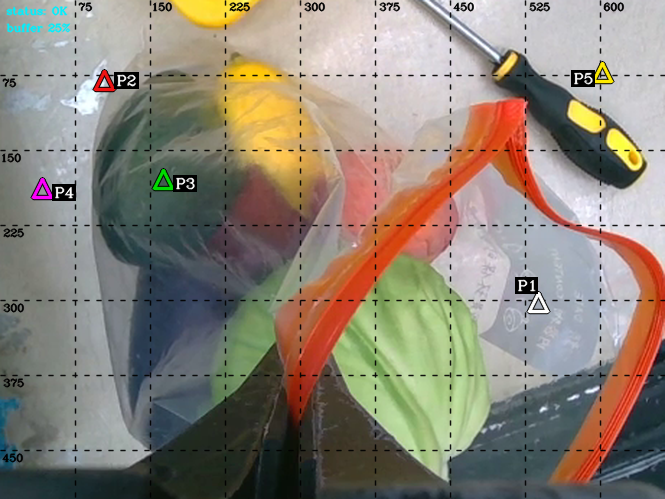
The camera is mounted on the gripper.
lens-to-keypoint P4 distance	327 mm
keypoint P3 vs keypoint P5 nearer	Keypoint P3
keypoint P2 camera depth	320 mm
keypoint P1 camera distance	379 mm
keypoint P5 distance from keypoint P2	275 mm
